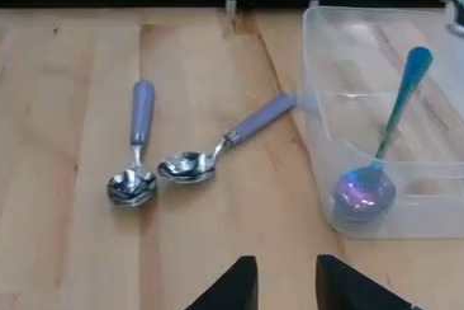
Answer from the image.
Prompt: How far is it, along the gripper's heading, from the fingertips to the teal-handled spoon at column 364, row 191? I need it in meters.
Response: Approx. 0.151 meters.

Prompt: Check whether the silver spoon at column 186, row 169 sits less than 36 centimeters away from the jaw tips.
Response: Yes.

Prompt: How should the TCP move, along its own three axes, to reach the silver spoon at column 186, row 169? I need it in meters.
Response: 0.060 meters to the left, 0.031 meters down, 0.197 meters forward.

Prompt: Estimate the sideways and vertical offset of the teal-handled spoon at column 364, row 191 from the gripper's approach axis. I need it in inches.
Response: 2.4 inches to the right, 1.2 inches down.

